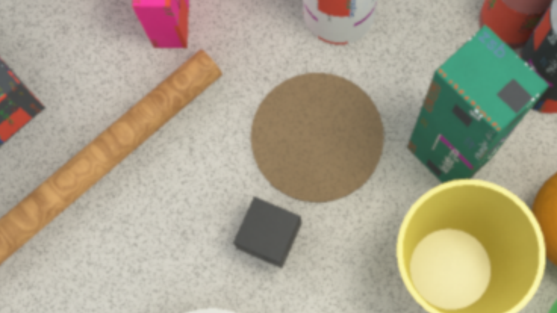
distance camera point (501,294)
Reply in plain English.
It's roughly 61.8cm from the lens.
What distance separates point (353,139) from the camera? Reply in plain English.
Depth: 69.1cm.
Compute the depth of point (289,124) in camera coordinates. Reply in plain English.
Point (289,124) sits about 69.5cm away.
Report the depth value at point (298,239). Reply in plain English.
It's about 68.1cm away.
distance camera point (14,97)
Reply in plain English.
The camera is 66.0cm from point (14,97).
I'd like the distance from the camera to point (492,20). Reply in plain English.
Roughly 67.3cm.
